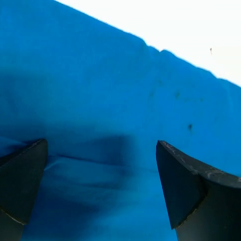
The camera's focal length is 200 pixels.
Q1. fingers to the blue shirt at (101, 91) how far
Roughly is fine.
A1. around 4 cm

